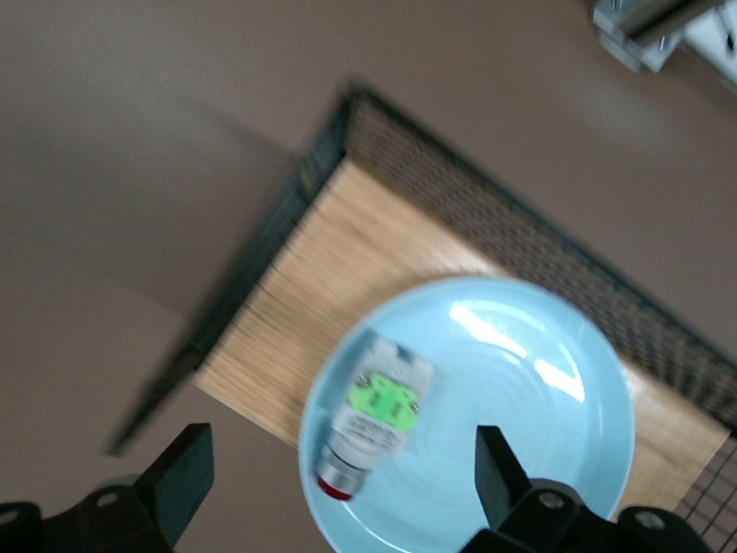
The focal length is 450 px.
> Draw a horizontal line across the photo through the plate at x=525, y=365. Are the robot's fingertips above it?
No.
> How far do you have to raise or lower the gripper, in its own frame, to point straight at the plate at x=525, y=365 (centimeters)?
Up by 0.8 centimeters.
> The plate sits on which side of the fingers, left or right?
Right.
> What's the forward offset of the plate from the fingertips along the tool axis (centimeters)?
8.3 centimeters.
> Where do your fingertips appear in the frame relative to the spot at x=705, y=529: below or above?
Above.
